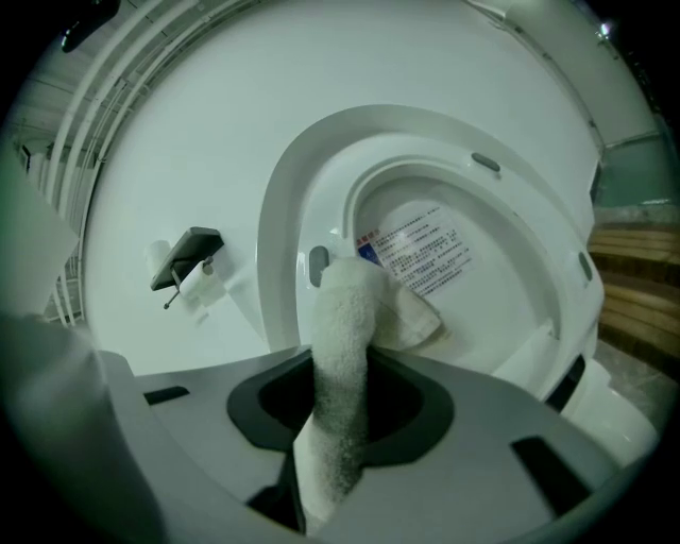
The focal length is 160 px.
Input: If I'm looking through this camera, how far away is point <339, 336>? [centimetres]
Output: 8.9 centimetres.
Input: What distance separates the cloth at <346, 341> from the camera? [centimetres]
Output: 8.8 centimetres.
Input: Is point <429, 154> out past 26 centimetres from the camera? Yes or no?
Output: No.
